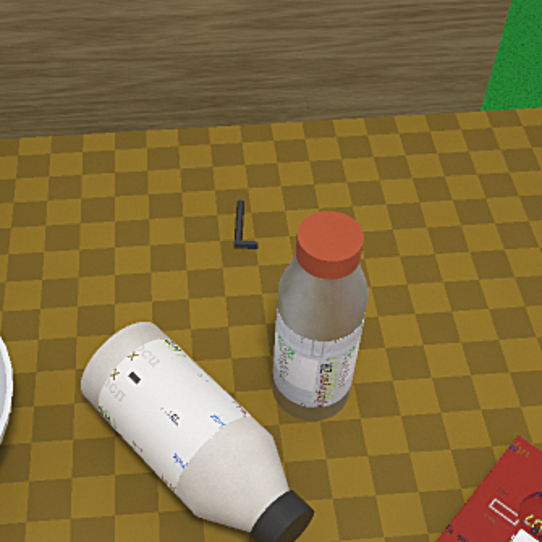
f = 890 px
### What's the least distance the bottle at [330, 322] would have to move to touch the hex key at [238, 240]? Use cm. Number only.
8

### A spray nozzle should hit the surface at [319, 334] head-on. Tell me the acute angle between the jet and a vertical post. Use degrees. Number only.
90

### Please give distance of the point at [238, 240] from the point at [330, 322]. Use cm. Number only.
16

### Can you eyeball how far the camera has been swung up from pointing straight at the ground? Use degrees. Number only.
39

